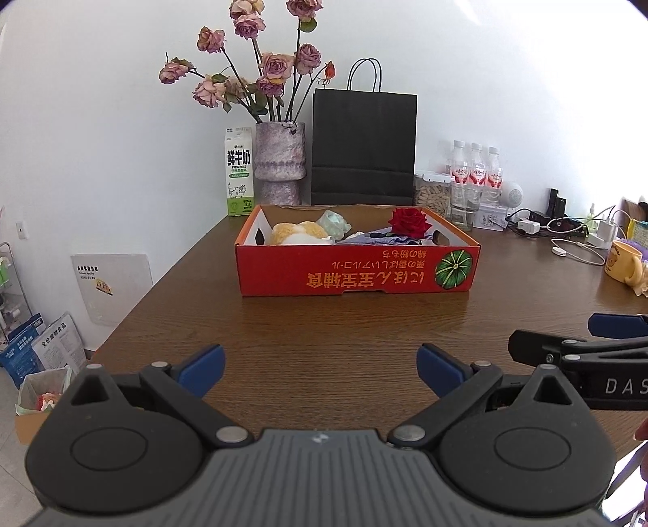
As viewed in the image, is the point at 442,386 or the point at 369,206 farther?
the point at 369,206

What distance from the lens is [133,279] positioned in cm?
96.2

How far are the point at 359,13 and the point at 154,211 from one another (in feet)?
2.862

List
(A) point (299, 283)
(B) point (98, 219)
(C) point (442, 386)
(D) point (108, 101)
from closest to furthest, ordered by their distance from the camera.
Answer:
(C) point (442, 386), (A) point (299, 283), (D) point (108, 101), (B) point (98, 219)

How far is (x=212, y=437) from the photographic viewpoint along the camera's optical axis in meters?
0.057

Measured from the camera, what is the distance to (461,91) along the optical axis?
0.697 meters

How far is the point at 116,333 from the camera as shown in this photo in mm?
298

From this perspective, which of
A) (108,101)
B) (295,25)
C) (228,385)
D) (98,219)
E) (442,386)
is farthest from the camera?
(98,219)

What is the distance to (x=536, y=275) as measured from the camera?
462mm

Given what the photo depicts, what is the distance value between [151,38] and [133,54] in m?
0.079

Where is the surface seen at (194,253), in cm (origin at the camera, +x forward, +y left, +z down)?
(52.8, 23.6, -3.4)

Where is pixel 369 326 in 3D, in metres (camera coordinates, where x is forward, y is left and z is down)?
(0.333, -0.054, 0.061)

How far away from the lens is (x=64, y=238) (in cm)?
89.9

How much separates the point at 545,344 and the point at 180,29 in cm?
106.2

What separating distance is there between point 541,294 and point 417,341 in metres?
0.273

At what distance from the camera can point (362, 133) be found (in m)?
0.675

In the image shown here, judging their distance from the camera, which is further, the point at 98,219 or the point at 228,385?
the point at 98,219

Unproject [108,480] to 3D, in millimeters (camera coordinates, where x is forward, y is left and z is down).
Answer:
(36, 40, 39)

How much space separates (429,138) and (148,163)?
85.5 cm

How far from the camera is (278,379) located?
10.11 inches

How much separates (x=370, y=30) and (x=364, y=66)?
12.4 centimetres

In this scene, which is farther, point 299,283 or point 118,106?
point 118,106

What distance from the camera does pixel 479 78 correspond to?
67.3cm
